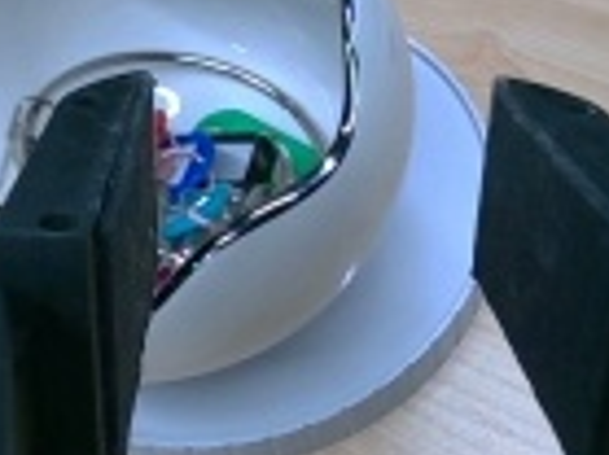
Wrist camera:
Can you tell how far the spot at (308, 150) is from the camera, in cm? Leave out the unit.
27.6

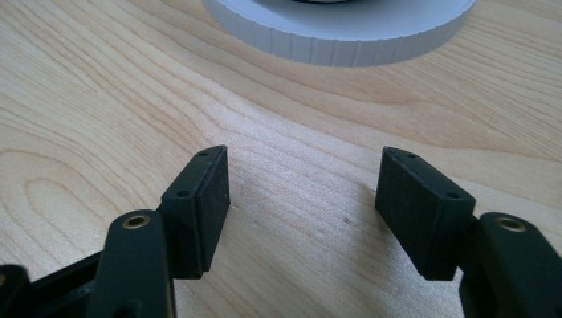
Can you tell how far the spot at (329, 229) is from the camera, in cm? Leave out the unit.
10.3

